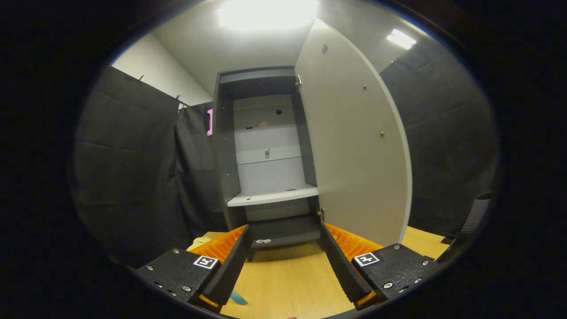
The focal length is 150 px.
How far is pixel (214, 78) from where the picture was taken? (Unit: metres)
~2.030 m
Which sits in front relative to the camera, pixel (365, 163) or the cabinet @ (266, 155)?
pixel (365, 163)
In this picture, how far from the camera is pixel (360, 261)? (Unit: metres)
~0.061 m
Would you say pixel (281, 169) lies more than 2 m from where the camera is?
no
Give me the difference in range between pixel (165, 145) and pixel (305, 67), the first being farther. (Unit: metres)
~0.491 m
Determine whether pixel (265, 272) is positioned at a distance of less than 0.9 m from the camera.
yes
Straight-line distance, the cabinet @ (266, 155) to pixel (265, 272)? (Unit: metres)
~0.639 m
